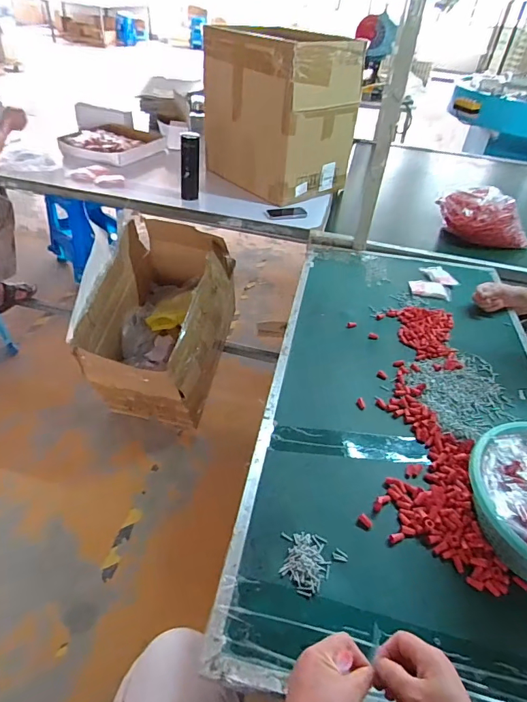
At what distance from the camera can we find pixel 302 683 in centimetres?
42.1

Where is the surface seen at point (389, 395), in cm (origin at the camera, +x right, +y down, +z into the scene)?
(26.7, 9.3, 90.2)

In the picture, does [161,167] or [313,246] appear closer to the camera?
[313,246]

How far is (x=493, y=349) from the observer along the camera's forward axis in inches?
42.64

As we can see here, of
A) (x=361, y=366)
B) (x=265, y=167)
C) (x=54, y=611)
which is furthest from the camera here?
(x=265, y=167)

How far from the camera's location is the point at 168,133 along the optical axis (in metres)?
2.053

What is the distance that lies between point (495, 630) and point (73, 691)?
1076 mm

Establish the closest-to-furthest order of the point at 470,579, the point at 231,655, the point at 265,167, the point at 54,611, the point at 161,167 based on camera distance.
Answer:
the point at 231,655
the point at 470,579
the point at 54,611
the point at 265,167
the point at 161,167

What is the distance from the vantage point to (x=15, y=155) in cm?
174.1

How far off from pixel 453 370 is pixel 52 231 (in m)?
2.351

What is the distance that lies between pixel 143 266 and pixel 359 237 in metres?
0.923

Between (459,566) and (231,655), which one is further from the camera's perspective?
(459,566)

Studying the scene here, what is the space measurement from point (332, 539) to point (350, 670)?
214mm

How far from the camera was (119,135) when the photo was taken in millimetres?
1960

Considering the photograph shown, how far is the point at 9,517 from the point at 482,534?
52.92 inches

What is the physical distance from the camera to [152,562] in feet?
4.317

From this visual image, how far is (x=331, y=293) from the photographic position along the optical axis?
1216 mm

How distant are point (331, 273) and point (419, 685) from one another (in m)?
1.035

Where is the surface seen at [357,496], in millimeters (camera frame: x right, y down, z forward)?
(157, 243, 715)

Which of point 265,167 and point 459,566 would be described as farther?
point 265,167

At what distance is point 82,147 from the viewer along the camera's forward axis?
1841mm

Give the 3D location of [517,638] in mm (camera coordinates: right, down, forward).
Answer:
(340, 384, 570)

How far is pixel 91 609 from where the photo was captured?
4.027 feet
